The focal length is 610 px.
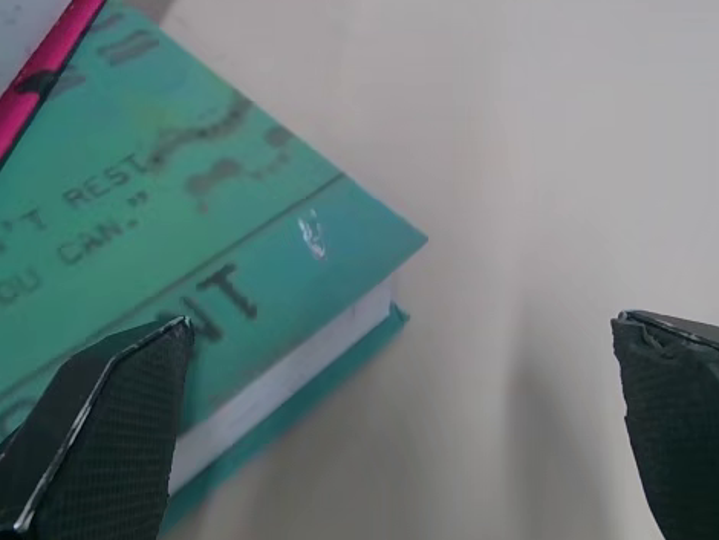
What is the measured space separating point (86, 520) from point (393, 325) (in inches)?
3.90

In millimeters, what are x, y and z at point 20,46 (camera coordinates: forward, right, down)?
(143, -82, -54)

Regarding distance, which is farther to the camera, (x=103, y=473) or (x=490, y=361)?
(x=490, y=361)

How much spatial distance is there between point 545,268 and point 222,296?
9.5 centimetres

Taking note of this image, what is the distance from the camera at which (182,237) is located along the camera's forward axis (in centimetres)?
12.3

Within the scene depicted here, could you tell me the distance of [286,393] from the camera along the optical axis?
0.129m

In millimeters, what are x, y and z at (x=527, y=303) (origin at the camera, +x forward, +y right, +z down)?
(162, 45, 9)

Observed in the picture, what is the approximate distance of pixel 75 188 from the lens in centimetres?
13.1

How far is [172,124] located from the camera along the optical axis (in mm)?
145

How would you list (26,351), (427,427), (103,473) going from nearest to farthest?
(103,473) → (26,351) → (427,427)

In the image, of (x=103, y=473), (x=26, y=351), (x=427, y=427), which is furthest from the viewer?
(x=427, y=427)

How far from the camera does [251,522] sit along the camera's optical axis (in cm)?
12.5

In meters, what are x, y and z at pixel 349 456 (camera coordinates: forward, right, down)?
(0.135, -0.002, 0.042)

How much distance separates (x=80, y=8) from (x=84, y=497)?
0.151 metres

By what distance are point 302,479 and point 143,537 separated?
58mm

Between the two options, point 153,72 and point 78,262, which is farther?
point 153,72

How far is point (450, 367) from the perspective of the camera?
14.9 cm

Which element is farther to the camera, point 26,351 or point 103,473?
point 26,351

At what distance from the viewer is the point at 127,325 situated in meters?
0.111

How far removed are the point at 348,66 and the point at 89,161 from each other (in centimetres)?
11.3

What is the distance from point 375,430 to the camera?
0.138 meters

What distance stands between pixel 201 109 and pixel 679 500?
0.420ft

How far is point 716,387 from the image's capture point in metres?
0.072
